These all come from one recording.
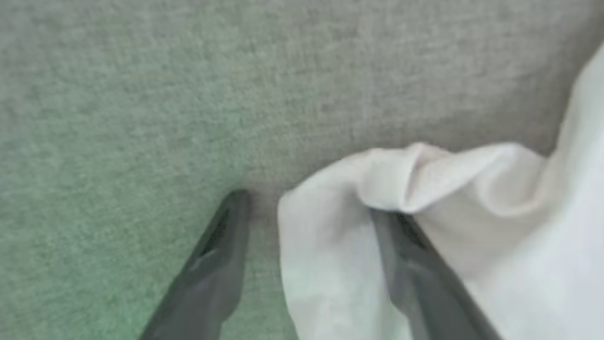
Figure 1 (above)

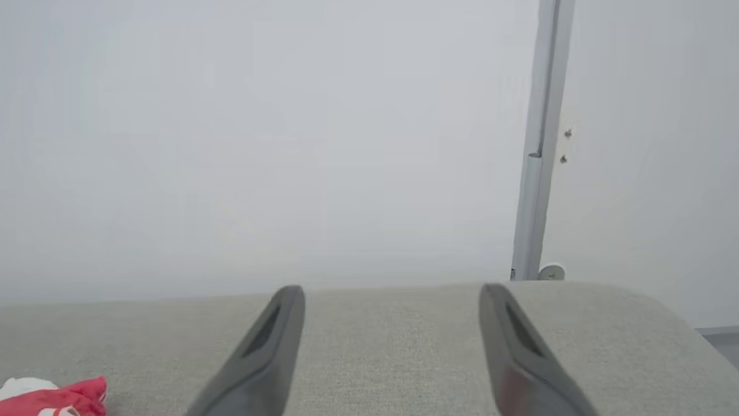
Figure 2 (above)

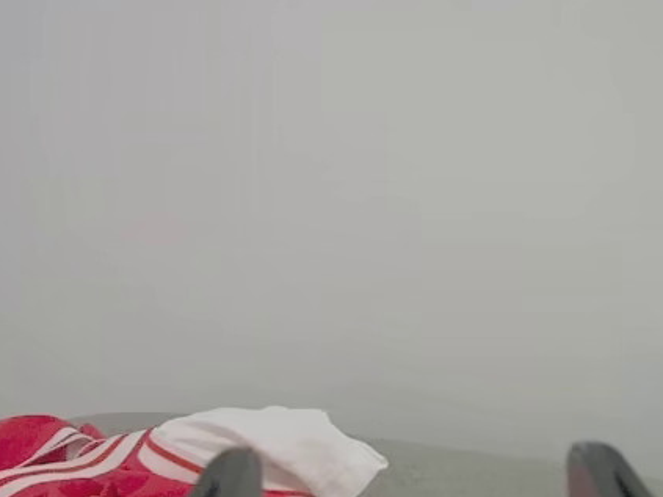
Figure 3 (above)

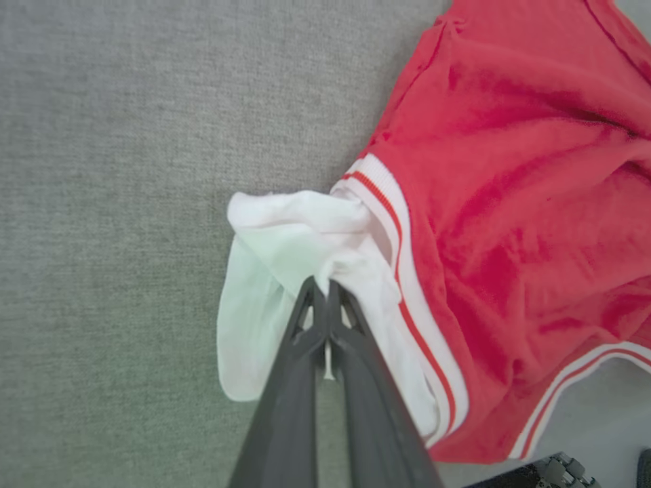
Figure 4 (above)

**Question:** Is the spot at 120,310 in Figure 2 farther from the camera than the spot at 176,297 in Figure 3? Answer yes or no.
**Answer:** No

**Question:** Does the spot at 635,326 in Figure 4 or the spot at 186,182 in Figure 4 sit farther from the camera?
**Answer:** The spot at 635,326 in Figure 4

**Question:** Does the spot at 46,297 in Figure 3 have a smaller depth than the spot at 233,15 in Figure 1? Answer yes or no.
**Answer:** No

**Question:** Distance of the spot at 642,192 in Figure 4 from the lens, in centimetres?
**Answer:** Around 22.8 centimetres

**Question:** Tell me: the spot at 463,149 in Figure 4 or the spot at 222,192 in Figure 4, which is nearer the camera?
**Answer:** The spot at 222,192 in Figure 4

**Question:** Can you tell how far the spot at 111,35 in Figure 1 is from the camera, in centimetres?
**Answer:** Around 8.0 centimetres

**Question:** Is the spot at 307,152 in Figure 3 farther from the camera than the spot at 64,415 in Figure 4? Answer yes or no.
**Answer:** Yes

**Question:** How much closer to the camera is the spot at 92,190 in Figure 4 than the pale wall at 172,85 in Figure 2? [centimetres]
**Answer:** 43.1 centimetres

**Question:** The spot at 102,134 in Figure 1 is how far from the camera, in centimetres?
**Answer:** Around 8.7 centimetres

